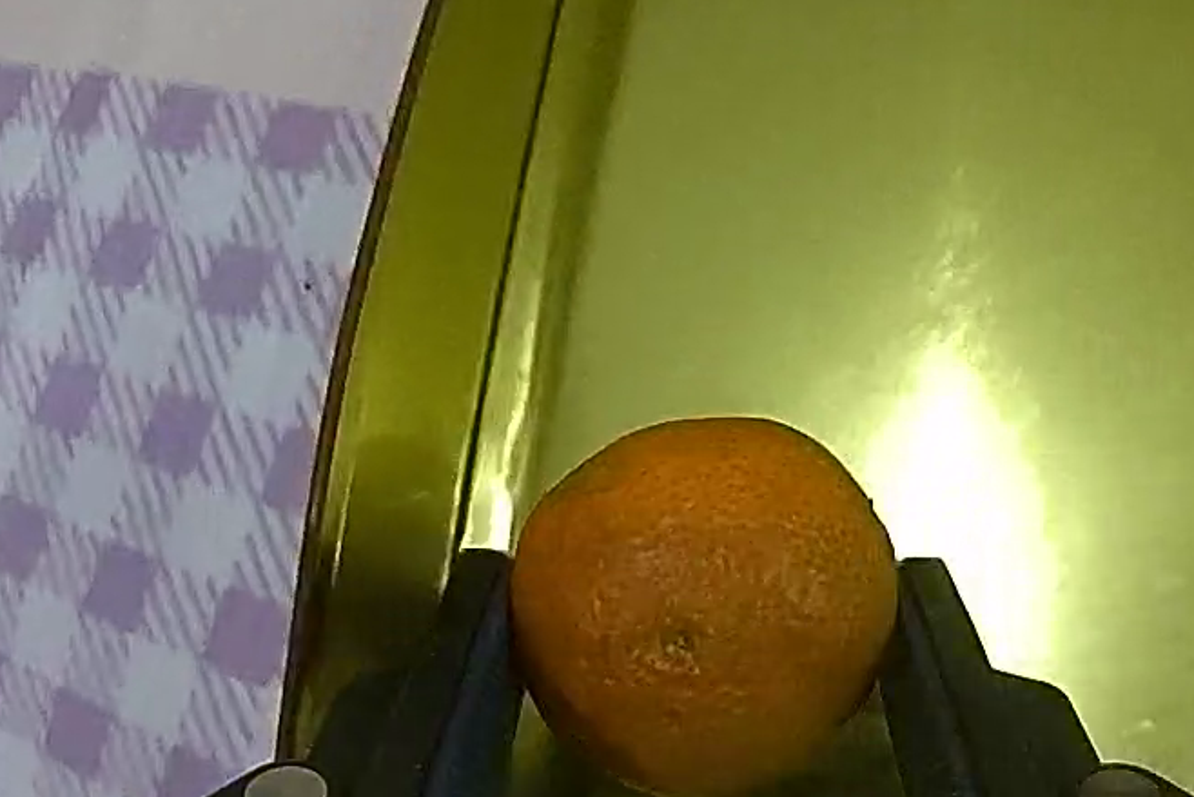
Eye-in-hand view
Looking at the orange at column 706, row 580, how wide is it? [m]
around 0.040 m
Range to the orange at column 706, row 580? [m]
around 0.105 m
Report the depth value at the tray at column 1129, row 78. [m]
around 0.169 m
